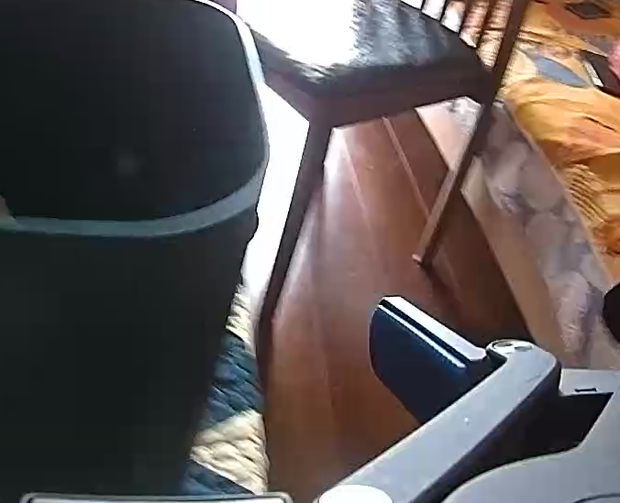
**Question:** which of pixel <436, 358> and pixel <156, 186> does the camera see from farther away
Tell me briefly.
**Answer:** It would be pixel <156, 186>.

**Question:** Compare the depth of pixel <67, 251> and pixel <417, 242>; which is closer to the camera? Tell me briefly.
**Answer:** Pixel <67, 251> is in front.

**Question:** camera to pixel <567, 232> longer than camera to pixel <398, 244>?
**Answer:** nope

**Question:** From pixel <156, 186>, how far is pixel <41, 107>? Give it in cm. Tell me briefly.
**Answer:** 8.4 cm or so.

**Question:** Less than 84 cm from the camera: is that where pixel <41, 107> is?
**Answer:** yep

**Question:** Work out how far pixel <436, 358> is from pixel <567, 232>. Give it in cm. Tell me briefly.
**Answer:** I get 80.8 cm.

**Question:** What is the distance between pixel <417, 242> and pixel <67, 251>, measured point to point? Give it in cm. Tell me briefly.
**Answer:** approx 118.6 cm

